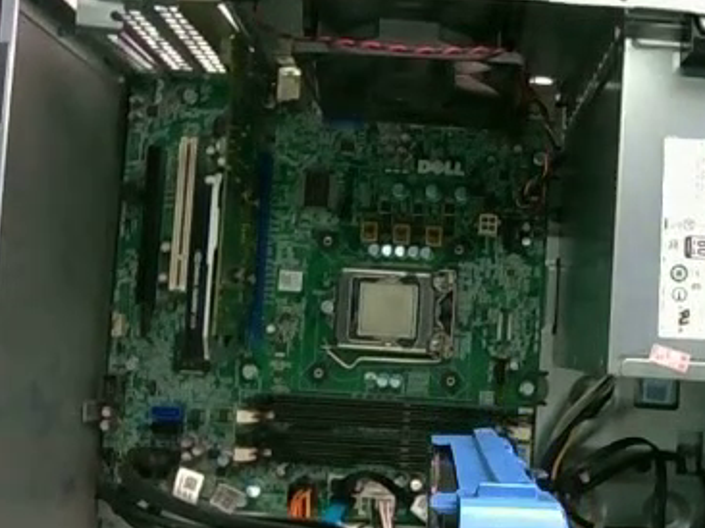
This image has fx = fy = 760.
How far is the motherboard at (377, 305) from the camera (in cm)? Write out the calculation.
True span ≈ 24.1 cm
Endpoints: (116, 283), (542, 319)
Span in the image = sqrt((542 - 116)^2 + (319 - 283)^2) = 428 px
Distance from the camera = focal length * true span / span in the image = 760 * 24.1 / 428 = 42.8 cm
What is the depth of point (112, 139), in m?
0.42
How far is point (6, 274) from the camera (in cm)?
32.8
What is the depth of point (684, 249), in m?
0.29
